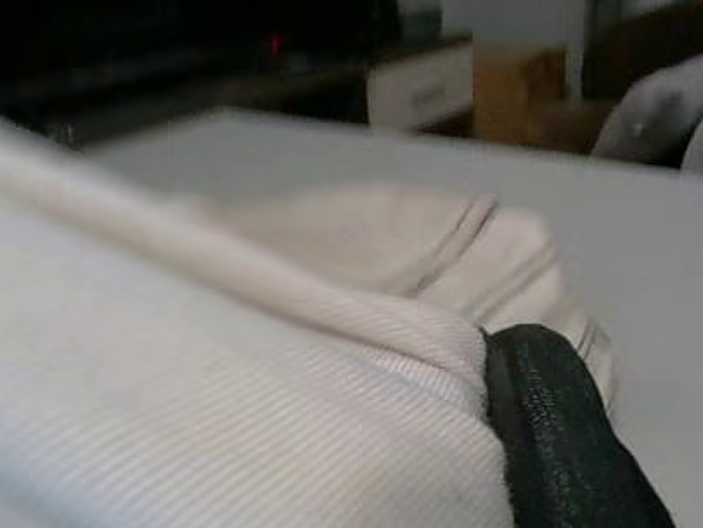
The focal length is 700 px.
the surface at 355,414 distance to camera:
6.6 centimeters
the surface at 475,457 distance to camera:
6.6 centimeters
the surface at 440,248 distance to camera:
36.1 centimeters
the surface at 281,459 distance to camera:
6.0 centimeters
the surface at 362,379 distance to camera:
7.1 centimeters
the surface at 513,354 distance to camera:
8.0 centimeters
